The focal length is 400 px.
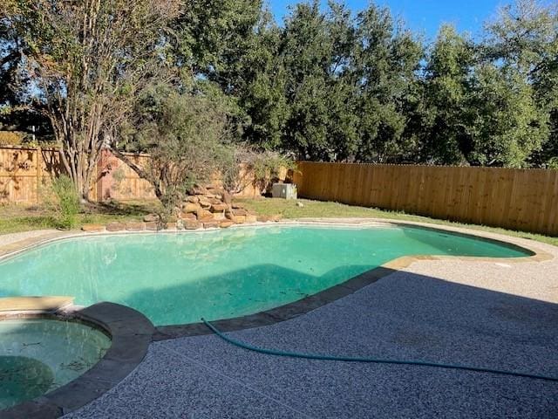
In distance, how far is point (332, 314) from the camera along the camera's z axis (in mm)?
4125

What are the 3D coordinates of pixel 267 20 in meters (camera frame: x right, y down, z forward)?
(-0.50, -8.01, 17.06)

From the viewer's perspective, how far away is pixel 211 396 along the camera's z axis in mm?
2484

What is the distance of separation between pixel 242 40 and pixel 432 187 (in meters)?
9.45

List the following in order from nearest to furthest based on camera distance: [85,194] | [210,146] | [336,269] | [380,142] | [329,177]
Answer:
[336,269] → [210,146] → [85,194] → [329,177] → [380,142]

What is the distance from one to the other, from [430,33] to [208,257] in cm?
1700

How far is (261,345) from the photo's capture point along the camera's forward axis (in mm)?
3281

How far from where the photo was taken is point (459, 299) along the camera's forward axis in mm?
4809

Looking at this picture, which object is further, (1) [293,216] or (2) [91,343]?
(1) [293,216]

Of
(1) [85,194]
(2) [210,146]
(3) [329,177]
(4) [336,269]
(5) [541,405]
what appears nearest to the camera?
(5) [541,405]

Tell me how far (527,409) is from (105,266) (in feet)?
20.0

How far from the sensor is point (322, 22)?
18062 mm

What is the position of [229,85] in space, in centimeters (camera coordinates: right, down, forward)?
(-208, -521, 1698)

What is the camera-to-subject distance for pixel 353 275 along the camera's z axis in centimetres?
688

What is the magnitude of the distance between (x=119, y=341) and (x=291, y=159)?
16.5m

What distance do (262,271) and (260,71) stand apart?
11.9m

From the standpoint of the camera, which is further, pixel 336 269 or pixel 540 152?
pixel 540 152

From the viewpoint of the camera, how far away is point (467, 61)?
1705cm

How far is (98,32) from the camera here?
10.1 meters

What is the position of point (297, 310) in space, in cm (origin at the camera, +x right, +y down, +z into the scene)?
(20, 105, 420)

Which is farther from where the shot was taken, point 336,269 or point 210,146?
point 210,146

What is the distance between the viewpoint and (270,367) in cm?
291

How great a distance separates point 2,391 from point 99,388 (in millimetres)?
795
